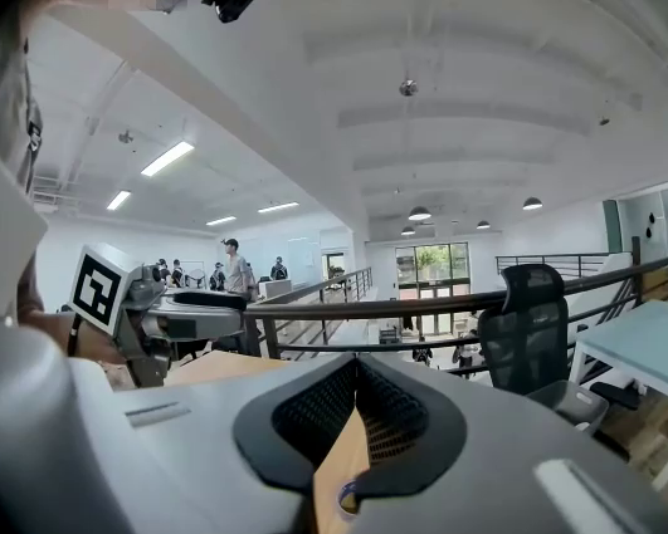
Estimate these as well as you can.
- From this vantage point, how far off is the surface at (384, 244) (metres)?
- approximately 7.552 m
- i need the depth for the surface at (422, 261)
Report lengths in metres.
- approximately 7.217 m
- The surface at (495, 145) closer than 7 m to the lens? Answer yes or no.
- yes
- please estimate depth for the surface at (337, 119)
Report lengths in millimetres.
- approximately 2931 mm
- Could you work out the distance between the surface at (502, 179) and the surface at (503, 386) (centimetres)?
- approximately 688.3 cm
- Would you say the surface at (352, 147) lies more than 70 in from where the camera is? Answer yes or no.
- yes
